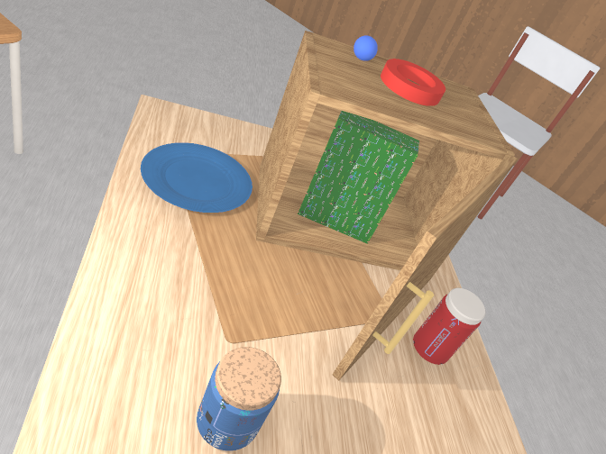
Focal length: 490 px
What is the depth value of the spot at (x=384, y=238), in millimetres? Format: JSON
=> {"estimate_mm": 1032}
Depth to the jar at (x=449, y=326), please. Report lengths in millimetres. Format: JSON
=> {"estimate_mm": 778}
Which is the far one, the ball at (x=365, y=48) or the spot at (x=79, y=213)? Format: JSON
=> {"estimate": "spot at (x=79, y=213)"}
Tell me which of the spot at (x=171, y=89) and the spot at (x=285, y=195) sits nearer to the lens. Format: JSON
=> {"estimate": "spot at (x=285, y=195)"}
